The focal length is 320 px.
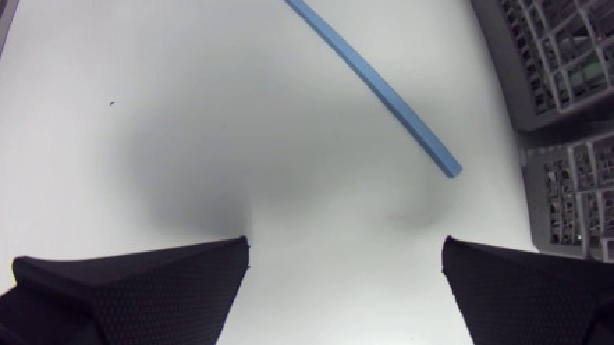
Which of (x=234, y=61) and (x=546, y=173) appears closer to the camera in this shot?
(x=546, y=173)

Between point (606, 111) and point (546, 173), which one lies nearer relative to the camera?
point (606, 111)

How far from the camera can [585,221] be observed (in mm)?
87

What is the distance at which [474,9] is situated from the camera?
5.62 inches

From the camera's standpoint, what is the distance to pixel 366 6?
14.4 centimetres

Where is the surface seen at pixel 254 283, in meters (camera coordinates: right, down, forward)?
(-0.024, 0.047, 0.130)

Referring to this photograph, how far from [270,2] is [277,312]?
14.9 centimetres

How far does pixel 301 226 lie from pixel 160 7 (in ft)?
0.467

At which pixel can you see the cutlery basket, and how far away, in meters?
(613, 98), 0.068 meters

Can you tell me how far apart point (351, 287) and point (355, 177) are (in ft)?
0.155

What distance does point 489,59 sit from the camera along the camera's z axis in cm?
13.9

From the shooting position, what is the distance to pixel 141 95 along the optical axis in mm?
142

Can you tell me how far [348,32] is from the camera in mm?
142

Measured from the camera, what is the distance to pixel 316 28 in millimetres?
141

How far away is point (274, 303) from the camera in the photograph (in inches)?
5.04

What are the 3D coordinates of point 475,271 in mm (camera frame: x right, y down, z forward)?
(50, 31, 82)

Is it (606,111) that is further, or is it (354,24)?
(354,24)

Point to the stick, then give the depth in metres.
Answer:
[351,59], 0.138 metres

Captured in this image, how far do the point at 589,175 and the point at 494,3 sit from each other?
0.316 feet
